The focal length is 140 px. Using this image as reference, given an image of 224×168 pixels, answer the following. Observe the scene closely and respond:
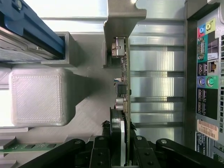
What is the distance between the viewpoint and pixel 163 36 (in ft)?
0.703

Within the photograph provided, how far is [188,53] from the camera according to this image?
0.650 ft

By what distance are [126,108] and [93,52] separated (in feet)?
0.367

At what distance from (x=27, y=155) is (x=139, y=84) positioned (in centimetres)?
19.6

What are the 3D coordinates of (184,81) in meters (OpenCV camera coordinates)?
(0.107, -0.004, 0.206)

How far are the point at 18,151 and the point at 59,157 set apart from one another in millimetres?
132

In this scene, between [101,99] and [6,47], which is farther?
[101,99]

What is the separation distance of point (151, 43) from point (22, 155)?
255 mm

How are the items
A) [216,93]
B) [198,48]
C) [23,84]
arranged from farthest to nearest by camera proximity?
[198,48], [216,93], [23,84]

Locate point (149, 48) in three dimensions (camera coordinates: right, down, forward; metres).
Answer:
(0.057, -0.054, 0.214)

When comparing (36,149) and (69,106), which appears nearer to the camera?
(69,106)

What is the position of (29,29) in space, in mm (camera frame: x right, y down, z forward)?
(-55, -36, 93)

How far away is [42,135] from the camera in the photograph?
0.203 meters

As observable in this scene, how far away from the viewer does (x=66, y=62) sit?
0.536 feet

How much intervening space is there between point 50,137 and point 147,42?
0.202m

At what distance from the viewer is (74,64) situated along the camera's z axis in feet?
0.602

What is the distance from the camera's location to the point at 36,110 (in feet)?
0.210

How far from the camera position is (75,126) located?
20.5 centimetres

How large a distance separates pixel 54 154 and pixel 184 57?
206 millimetres

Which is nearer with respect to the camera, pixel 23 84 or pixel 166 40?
pixel 23 84

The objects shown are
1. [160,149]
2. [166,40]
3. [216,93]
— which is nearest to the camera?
[160,149]

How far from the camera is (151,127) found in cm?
21.7

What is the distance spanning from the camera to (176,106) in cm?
21.7
